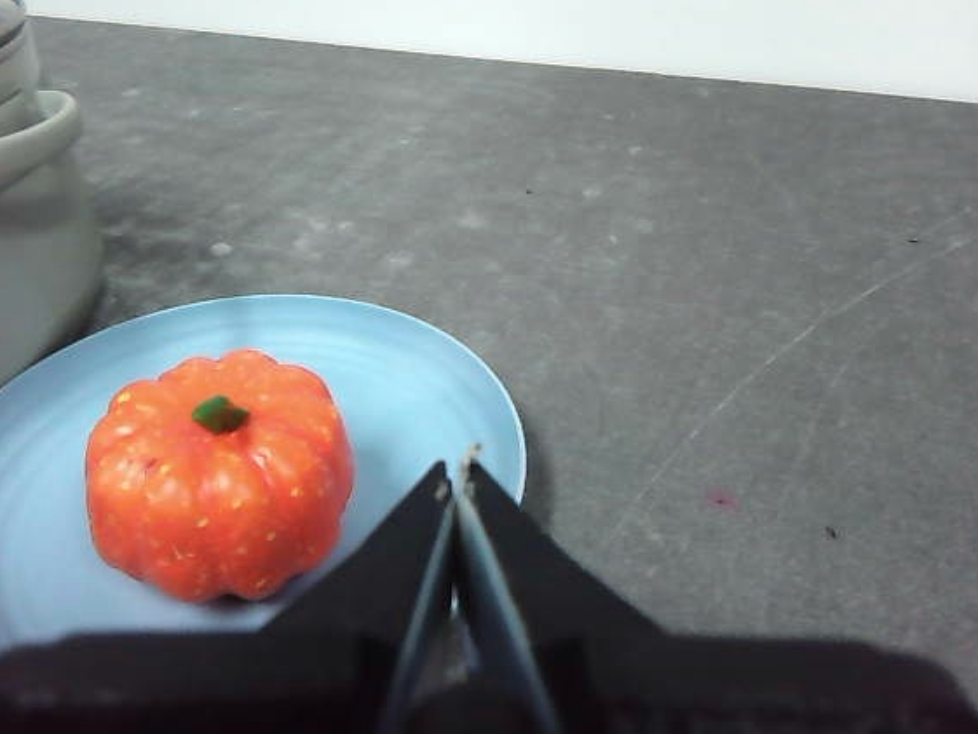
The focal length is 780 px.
Compared to 4 cm, is the pumpkin at [218, 475] wider?
[1] Yes
[2] No
1
